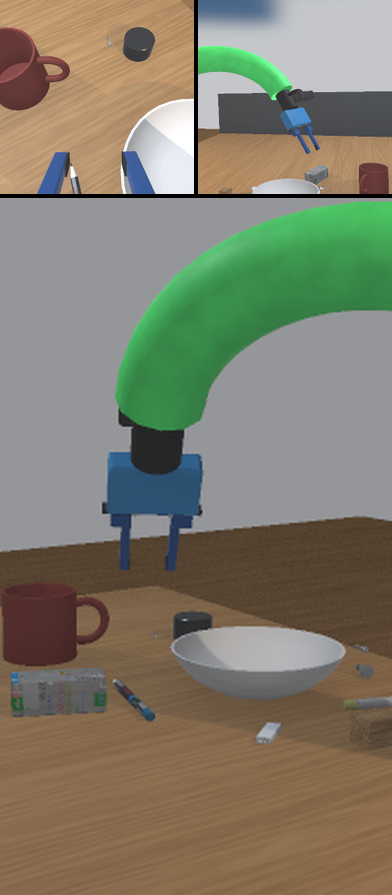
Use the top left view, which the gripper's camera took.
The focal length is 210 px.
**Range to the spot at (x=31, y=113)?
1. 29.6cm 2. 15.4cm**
1.

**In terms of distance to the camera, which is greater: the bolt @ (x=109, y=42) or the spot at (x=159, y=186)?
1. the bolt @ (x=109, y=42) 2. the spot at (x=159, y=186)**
1.

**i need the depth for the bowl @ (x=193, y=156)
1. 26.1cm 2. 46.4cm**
1.

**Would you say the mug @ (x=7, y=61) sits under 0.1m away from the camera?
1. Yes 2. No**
2.

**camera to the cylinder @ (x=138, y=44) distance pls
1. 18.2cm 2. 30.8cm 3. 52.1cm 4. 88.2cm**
2.

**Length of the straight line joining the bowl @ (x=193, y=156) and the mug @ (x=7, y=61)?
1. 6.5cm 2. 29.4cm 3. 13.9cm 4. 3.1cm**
2.

